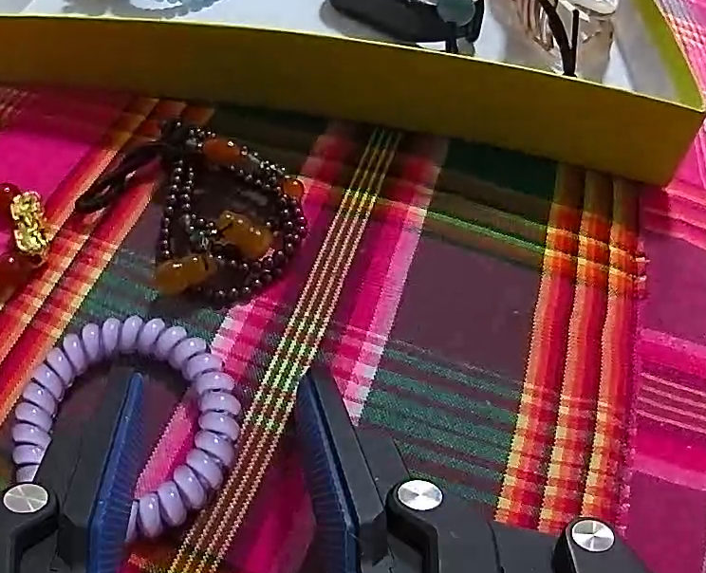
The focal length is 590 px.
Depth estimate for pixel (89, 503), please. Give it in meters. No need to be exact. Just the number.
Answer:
0.07
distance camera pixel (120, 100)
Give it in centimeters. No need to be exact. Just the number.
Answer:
18
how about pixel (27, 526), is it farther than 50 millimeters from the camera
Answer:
Yes
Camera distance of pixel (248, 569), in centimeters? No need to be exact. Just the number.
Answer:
11
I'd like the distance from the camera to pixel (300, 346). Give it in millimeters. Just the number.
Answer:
140
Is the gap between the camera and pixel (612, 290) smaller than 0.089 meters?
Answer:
No
